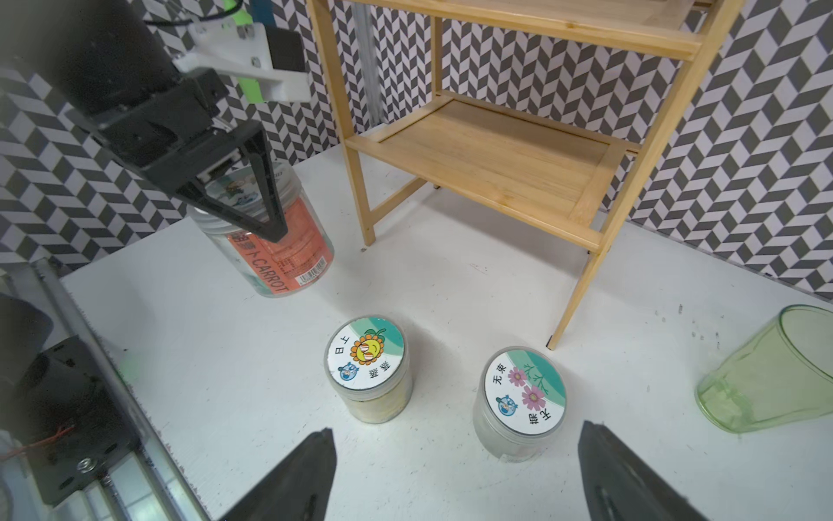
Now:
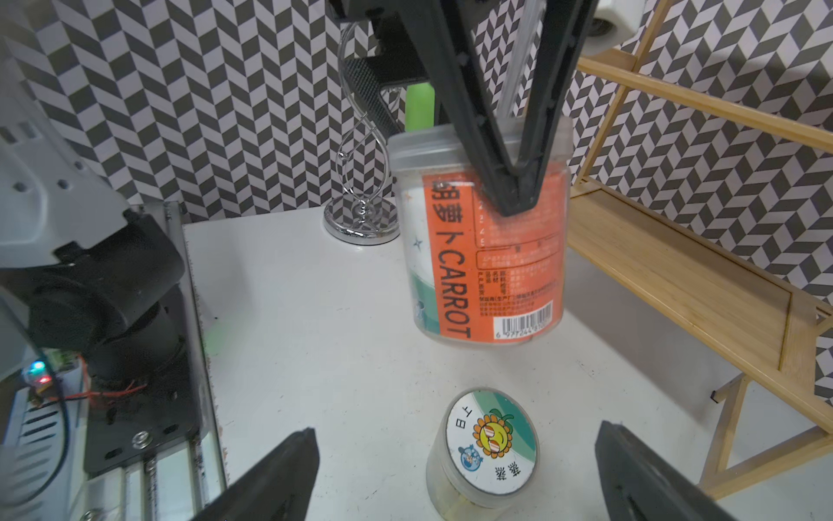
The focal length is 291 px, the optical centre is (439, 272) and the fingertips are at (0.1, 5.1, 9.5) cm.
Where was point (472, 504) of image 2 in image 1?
[360, 402]
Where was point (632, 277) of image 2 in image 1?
[458, 180]
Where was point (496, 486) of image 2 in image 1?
[370, 382]
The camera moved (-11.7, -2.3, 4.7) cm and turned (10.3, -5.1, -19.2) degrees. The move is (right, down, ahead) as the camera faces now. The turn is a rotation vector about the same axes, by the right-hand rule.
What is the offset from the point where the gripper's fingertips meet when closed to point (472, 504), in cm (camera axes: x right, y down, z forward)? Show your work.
Match in image 1: (360, 402)
Lens distortion: small
Without the rotation = (360, 402) rotated by (-10.3, 5.1, 19.2) degrees = (331, 432)
Shift in x = 331 - 472 = -141 px
Pixels from centre = 331 - 439 = -108 px
Depth = (focal length * move right - pixels from centre * move ahead) / shift = (291 * (-11.7) - (-108) * 4.7) / (-141) = (-3404.7 - (-507.6)) / (-141) = -2897.1 / (-141) = 20.5 cm
Right of the camera ~ 2.3 cm
Down from the camera ~ 15.2 cm
Offset = (right, down, depth) - fingertips = (2.3, 15.2, 20.5) - (0.1, 5.1, 9.5) = (2.2, 10.1, 11.0) cm
If I closed now, would that point be between the fingertips? no
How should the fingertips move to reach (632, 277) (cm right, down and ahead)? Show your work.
Match in image 1: (458, 180)
Lens distortion: small
Without the rotation = (458, 180) rotated by (-10.3, 5.1, 19.2) degrees = (503, 248)
Shift in x = 503 - 632 = -129 px
Pixels from centre = 503 - 439 = 64 px
Depth = (focal length * move right - pixels from centre * move ahead) / shift = (291 * (-11.7) - 64 * 4.7) / (-129) = (-3404.7 - 300.8) / (-129) = -3705.5 / (-129) = 28.7 cm
Right of the camera ~ 18.9 cm
Down from the camera ~ 0.3 cm
Offset = (right, down, depth) - fingertips = (18.9, 0.3, 28.7) - (0.1, 5.1, 9.5) = (18.8, -4.8, 19.2) cm
If I closed now, would that point be between the fingertips? no
